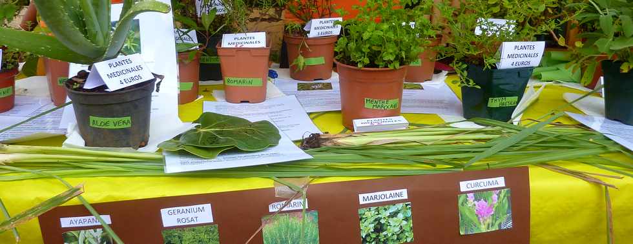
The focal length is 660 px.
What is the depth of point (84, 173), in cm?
90.7
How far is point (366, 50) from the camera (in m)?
1.06
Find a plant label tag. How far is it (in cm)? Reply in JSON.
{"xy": [119, 73], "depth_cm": 95.8}
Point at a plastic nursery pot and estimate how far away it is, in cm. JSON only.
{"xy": [114, 115], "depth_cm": 95.9}
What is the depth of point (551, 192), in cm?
92.8
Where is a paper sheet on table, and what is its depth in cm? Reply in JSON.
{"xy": [236, 156], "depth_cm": 92.2}
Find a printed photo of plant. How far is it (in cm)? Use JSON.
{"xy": [484, 212], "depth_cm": 92.4}
